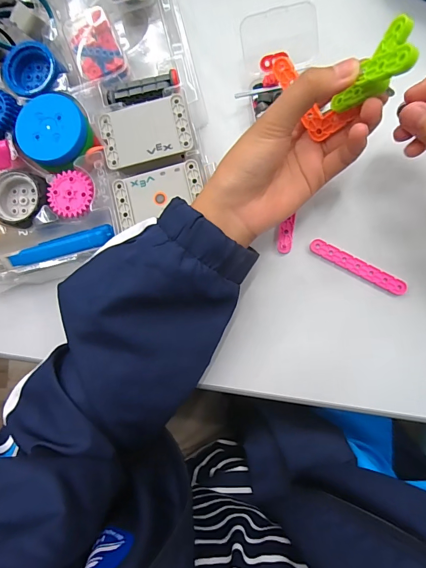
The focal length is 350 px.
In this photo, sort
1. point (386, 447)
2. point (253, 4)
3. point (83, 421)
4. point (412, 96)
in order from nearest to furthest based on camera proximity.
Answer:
point (412, 96) < point (83, 421) < point (253, 4) < point (386, 447)

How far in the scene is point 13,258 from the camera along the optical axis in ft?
1.015

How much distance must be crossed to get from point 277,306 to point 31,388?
21.2cm

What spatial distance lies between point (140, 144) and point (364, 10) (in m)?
0.246

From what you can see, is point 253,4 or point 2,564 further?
point 253,4

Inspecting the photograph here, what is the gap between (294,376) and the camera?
1.012ft

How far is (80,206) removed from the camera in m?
0.302

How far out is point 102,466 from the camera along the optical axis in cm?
25.9

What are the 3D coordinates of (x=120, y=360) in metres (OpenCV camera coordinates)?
(-0.067, 0.055, 0.255)

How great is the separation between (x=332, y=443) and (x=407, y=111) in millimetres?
290

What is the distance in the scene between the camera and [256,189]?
24.1cm

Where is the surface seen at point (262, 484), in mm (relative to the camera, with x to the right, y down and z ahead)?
(47, 191, 337)

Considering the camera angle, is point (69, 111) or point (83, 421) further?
point (69, 111)

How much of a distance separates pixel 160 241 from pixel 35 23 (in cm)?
25.0

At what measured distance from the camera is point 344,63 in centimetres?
20.3

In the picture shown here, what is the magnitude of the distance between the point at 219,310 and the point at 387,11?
315 millimetres

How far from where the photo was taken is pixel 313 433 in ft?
1.146

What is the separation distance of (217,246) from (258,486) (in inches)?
9.50

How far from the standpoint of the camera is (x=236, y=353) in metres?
0.314

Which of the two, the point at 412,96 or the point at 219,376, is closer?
the point at 412,96

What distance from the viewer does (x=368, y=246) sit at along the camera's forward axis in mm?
307

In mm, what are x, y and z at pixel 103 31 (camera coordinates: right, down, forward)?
(-98, -226, 315)

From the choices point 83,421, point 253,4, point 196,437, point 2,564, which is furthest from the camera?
point 196,437
